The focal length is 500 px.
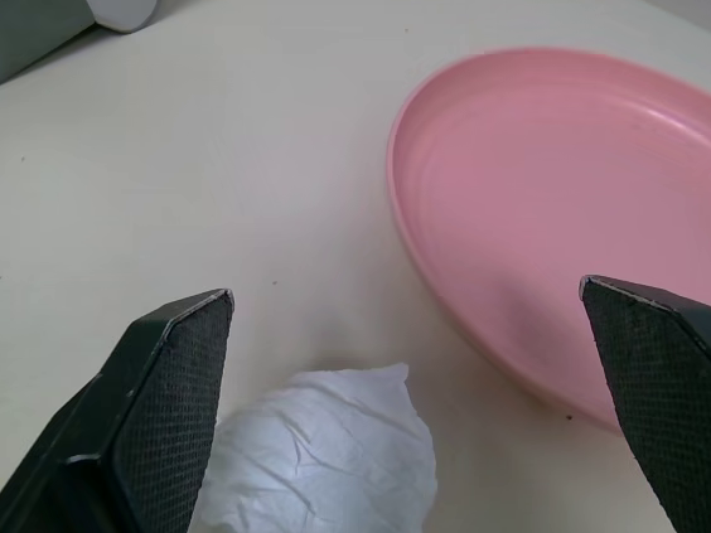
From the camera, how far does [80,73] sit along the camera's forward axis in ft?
0.741

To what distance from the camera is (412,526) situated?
104mm

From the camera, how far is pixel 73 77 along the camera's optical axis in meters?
0.224

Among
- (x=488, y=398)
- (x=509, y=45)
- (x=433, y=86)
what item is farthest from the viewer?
(x=509, y=45)

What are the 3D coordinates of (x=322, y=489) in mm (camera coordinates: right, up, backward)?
(-7, -45, -99)

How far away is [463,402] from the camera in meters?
0.142

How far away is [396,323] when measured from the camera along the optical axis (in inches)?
6.47

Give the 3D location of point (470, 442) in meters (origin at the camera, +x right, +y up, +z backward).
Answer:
(0.031, -0.047, -0.131)

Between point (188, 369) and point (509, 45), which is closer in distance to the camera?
point (188, 369)

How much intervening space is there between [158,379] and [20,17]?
0.703 ft

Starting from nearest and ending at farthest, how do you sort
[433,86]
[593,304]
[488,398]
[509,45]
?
[593,304]
[488,398]
[433,86]
[509,45]

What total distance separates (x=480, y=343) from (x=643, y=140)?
0.167m

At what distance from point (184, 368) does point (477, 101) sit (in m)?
0.198

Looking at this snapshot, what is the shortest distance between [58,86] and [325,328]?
6.62 inches

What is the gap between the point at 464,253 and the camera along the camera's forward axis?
0.589 feet

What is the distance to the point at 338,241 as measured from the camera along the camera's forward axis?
18.3cm

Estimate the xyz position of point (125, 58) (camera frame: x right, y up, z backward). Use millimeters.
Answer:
(-110, 100, -237)

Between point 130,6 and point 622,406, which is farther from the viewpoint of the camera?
point 130,6

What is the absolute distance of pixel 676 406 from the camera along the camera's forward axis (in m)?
0.072

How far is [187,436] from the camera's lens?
2.97 inches

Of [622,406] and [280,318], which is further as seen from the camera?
[280,318]

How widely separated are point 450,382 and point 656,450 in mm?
74

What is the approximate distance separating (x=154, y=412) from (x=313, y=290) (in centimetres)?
10.6
